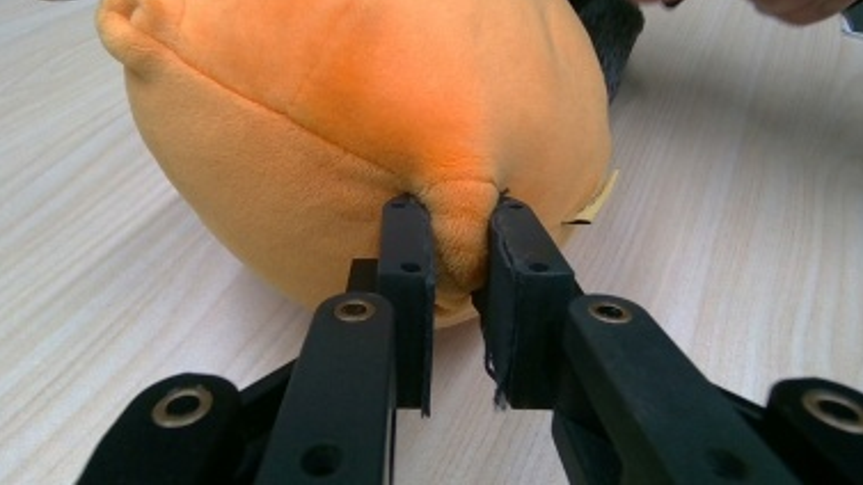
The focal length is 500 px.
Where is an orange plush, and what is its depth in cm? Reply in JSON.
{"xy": [360, 69], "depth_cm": 10.9}
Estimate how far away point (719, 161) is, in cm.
22.2
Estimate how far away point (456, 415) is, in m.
0.147
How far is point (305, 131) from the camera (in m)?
0.104
